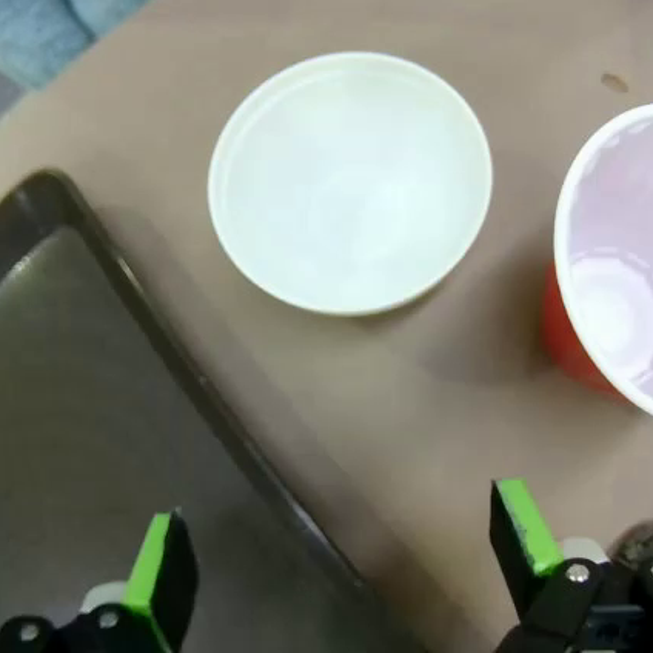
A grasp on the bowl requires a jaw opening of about 11.8cm.
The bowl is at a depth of 25.2cm.
